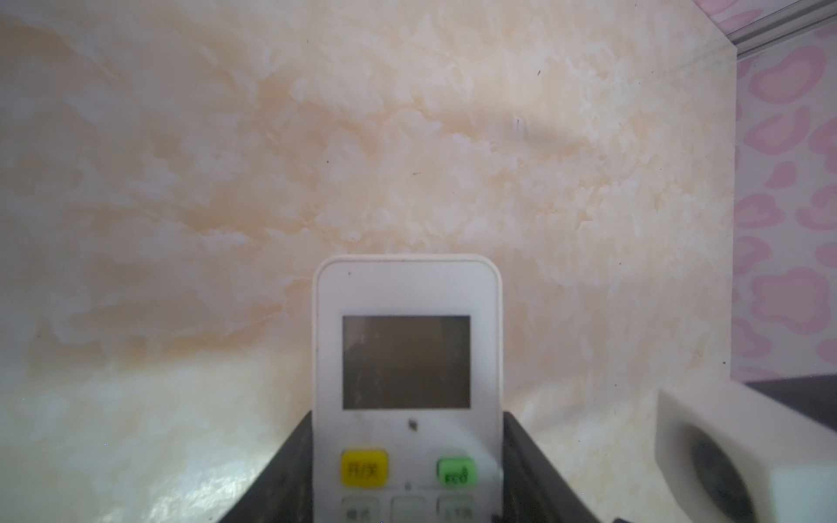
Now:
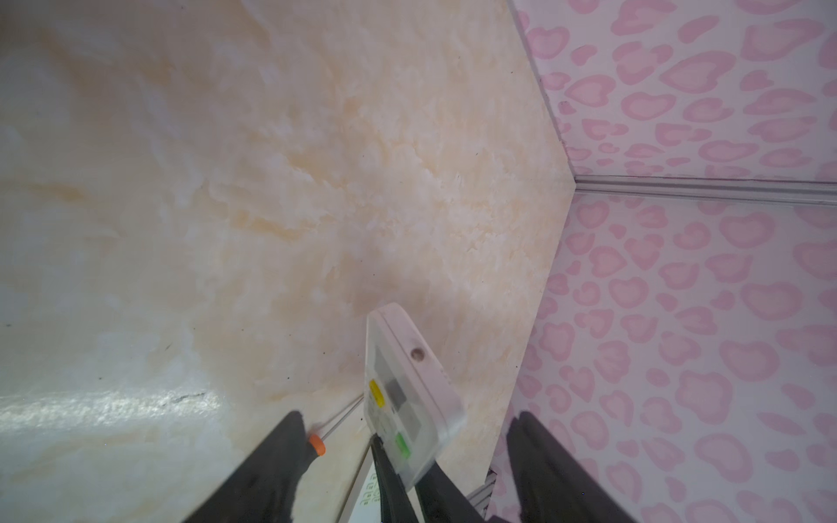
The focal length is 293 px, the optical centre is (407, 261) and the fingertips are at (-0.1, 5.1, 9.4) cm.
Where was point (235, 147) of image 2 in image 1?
[78, 244]
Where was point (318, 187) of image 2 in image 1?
[262, 245]
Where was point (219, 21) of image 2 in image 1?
out of view
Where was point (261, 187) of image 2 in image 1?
[152, 289]
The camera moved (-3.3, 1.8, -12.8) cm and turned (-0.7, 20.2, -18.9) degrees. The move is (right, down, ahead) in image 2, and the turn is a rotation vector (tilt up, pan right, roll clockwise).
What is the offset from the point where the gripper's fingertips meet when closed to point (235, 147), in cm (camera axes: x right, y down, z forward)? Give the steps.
Match in image 1: (78, 244)
Lens distortion: small
Without the rotation = (78, 244) rotated by (0.7, -20.2, 18.9) degrees = (-282, 11)
Shift in x = -282 − 235 = -517 px
Pixels from centre = -282 − 407 = -689 px
Depth = (focal length × move right − pixels from centre × move ahead) / shift = (293 × (-3.3) − (-689) × (-12.8)) / (-517) = (-966.9 − 8819.2) / (-517) = -9786.1 / (-517) = 18.9 cm
Right of the camera ≈ -11.1 cm
Down from the camera ≈ -6.9 cm
From the fingertips = (right, down, depth) − fingertips = (-11.1, -6.9, 18.9) − (-0.1, 5.1, 9.4) = (-11.0, -12.0, 9.5) cm
Would the fingertips close on that exact spot? no
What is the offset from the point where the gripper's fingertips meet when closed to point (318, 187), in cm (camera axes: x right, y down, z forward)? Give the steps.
Match in image 1: (262, 245)
Lens distortion: small
Without the rotation = (262, 245) rotated by (0.7, -20.2, 18.9) degrees = (120, 156)
Shift in x = 120 − 318 = -198 px
Pixels from centre = 120 − 407 = -287 px
Depth = (focal length × move right − pixels from centre × move ahead) / shift = (293 × (-3.3) − (-287) × (-12.8)) / (-198) = (-966.9 − 3673.6) / (-198) = -4640.5 / (-198) = 23.4 cm
Right of the camera ≈ -7.1 cm
Down from the camera ≈ -5.5 cm
From the fingertips = (right, down, depth) − fingertips = (-7.1, -5.5, 23.4) − (-0.1, 5.1, 9.4) = (-7.0, -10.6, 14.0) cm
Would the fingertips close on that exact spot? no
